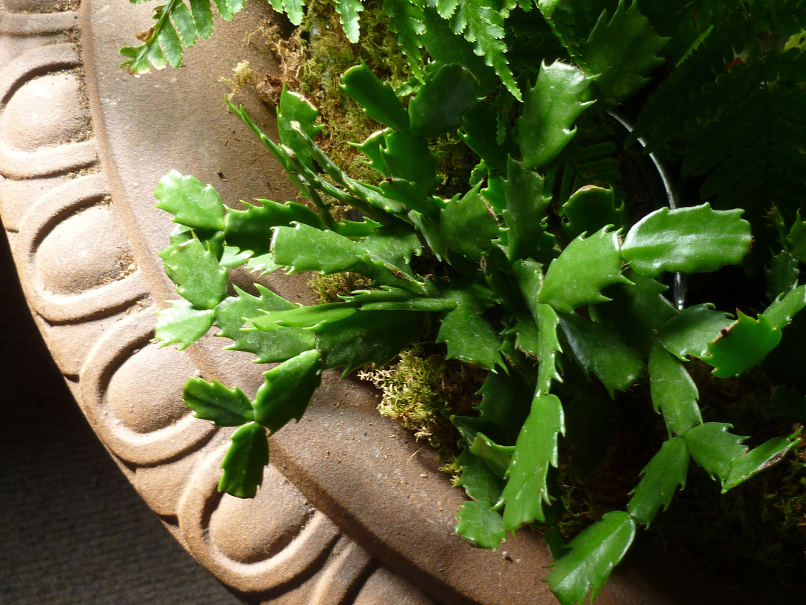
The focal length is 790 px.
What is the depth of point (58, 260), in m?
0.375
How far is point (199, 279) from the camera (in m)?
0.307
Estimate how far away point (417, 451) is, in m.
0.355
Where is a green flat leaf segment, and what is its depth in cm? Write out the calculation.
Location: (532, 464)
Edges: (516, 528), (550, 394)
Apparent size = √((550 - 516)² + (528 - 394)²) = 138 px
True size ≈ 4.5 cm
Distance = focal length · true size / apparent size = 790 · 4.5 / 138 = 25.8 cm
